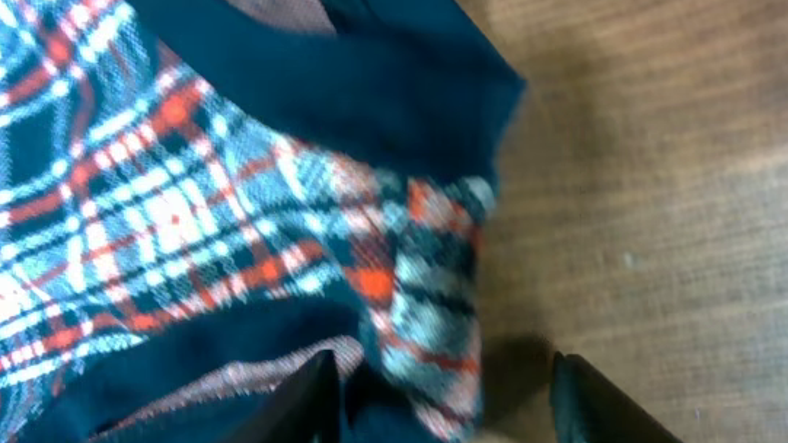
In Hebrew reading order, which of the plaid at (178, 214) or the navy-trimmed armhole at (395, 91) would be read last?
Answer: The plaid.
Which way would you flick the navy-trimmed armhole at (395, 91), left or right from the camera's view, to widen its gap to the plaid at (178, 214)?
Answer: Right.
